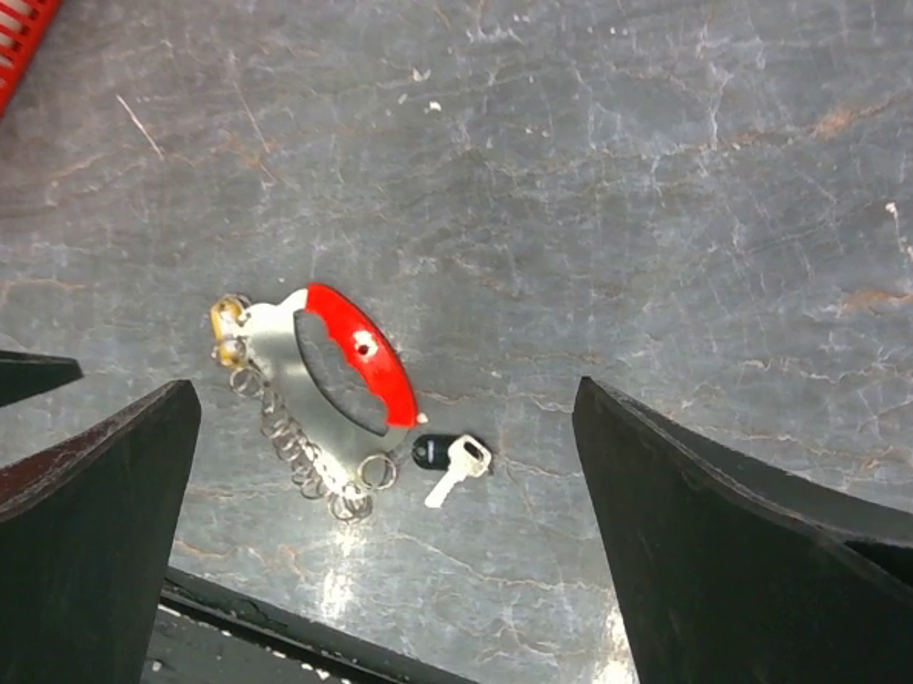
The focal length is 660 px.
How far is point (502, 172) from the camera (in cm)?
41.8
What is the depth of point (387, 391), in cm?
42.9
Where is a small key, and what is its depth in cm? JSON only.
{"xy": [470, 457], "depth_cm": 41.1}
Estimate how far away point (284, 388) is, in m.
0.453
